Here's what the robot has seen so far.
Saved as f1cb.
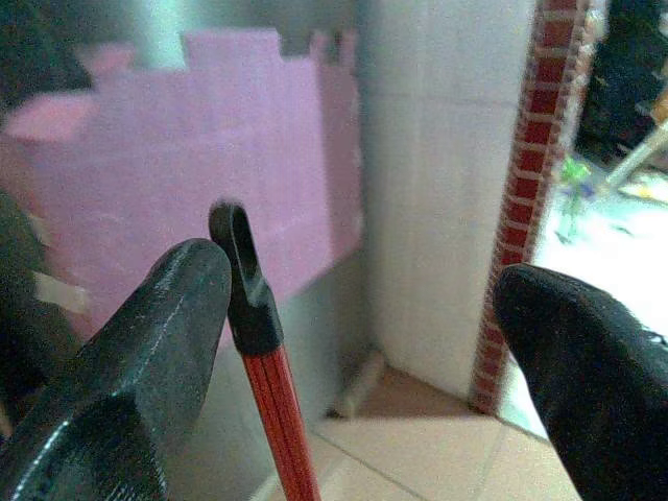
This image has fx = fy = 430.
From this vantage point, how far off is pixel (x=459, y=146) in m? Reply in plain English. Its depth is about 0.826 m.
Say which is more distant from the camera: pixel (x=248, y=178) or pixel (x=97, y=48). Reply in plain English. Pixel (x=248, y=178) is further away.
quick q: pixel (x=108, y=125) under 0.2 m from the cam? No.
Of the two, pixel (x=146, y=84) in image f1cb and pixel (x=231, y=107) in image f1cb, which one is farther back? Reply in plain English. I'd go with pixel (x=231, y=107) in image f1cb.
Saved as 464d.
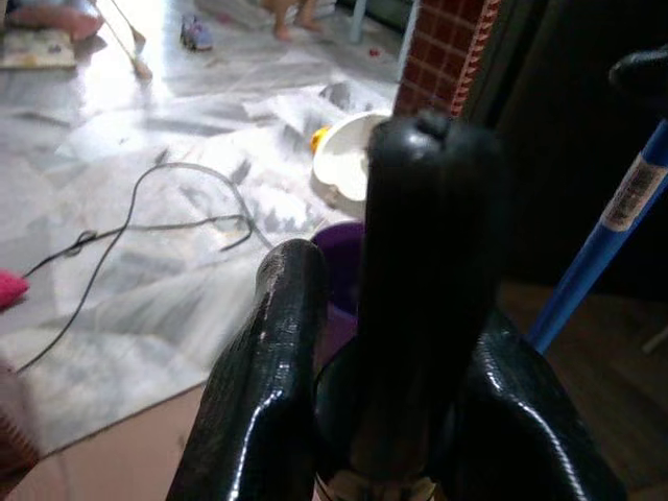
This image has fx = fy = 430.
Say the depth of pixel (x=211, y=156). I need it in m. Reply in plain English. Approximately 1.477 m.
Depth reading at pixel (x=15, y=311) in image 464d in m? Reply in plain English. Approximately 0.925 m.
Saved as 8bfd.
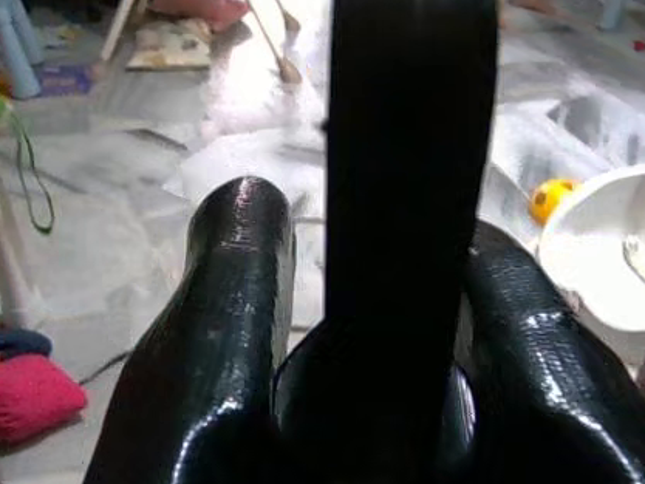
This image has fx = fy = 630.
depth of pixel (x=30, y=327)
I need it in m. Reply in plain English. About 1.095 m.
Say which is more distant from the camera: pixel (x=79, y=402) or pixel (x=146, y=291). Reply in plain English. Farther: pixel (x=146, y=291)
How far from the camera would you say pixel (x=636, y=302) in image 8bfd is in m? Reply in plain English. 1.128 m from the camera.
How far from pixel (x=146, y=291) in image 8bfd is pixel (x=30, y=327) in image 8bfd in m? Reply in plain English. It's about 0.207 m.
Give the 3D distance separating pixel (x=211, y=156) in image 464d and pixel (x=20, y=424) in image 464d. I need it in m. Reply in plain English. Around 0.991 m.
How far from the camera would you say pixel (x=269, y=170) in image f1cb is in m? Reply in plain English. Roughly 0.628 m from the viewpoint.
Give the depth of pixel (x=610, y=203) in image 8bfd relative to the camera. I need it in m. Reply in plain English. Somewhere near 1.223 m.
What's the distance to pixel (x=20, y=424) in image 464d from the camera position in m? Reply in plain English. About 0.706 m.
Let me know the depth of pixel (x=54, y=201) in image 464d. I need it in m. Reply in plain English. Estimated at 1.188 m.
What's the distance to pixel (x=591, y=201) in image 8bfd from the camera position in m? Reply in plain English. Approximately 1.219 m.
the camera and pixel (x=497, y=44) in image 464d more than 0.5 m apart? Yes.
